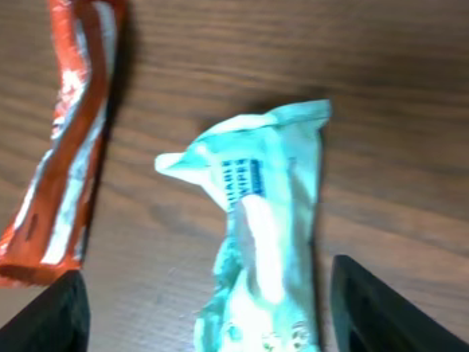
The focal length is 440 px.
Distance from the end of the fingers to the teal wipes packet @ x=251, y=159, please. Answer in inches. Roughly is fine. 4
